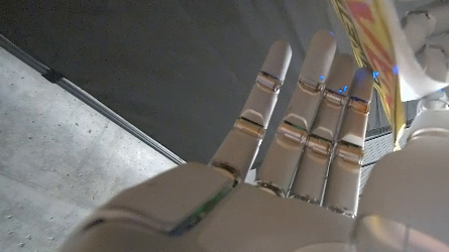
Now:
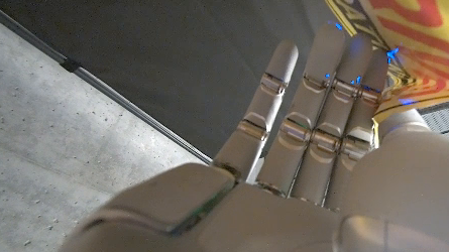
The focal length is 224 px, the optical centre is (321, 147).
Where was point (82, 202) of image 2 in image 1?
[59, 217]
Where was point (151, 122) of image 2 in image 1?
[138, 134]
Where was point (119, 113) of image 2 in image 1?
[104, 124]
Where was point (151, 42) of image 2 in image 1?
[138, 53]
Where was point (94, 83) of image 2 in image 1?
[78, 94]
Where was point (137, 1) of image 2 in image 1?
[124, 12]
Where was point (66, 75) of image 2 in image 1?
[48, 86]
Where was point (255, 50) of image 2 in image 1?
[244, 62]
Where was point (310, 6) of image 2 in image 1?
[297, 19]
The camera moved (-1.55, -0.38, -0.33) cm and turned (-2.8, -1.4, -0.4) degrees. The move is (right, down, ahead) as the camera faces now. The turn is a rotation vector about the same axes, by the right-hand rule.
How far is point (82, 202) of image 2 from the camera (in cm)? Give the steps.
Match in image 1: (59, 217)
Lens distortion: small, but non-square pixels can throw off triangulation
Depth by eye ≈ 56.6 cm
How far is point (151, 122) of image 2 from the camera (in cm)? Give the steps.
Match in image 1: (138, 134)
Lens distortion: small
Without the rotation = (138, 134) rotated by (2.8, 1.4, 0.4) degrees = (146, 122)
Shift in x = 146 - 151 = -5 px, too small to triangulate
Depth by eye ≈ 73.2 cm
